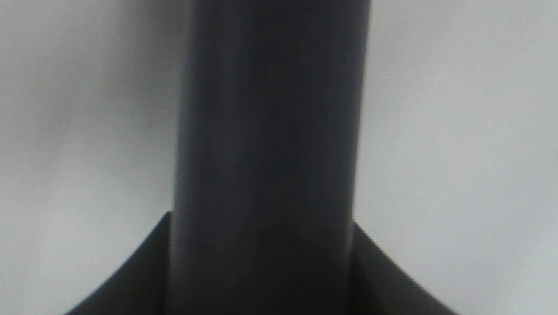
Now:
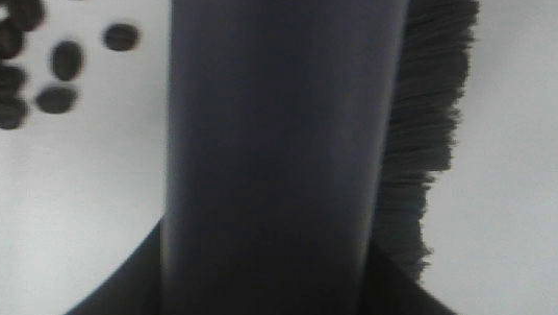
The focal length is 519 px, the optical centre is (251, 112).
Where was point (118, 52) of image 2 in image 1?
out of view
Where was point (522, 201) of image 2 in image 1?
[118, 145]
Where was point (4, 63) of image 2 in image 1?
out of view
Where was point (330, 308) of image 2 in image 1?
on the gripper
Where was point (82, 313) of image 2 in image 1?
on the gripper
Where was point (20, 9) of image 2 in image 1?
out of view
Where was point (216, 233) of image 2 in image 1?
moved
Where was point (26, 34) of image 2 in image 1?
out of view
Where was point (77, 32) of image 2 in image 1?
out of view
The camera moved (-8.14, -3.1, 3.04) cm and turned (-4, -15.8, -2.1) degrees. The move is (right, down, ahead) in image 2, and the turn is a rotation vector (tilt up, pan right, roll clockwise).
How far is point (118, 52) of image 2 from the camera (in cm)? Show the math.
Same point in image 1: out of view, so can't triangulate
Depth by eye ≈ 13.8 cm
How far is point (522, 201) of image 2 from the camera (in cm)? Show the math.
Same point in image 1: (118, 145)
Lens distortion: small
Without the rotation = (118, 145) rotated by (4, 15.8, 2.1) degrees = (264, 106)
Disparity in x = 264 − 522 = -258 px
Pixels from centre = 264 − 251 = 13 px
Depth = (focal length × move right − pixels from centre × move ahead) / disparity = (519 × (-8.14) − 13 × 3.04) / (-258) = (-4224.66 − 39.52) / (-258) = -4264.18 / (-258) = 16.5 cm
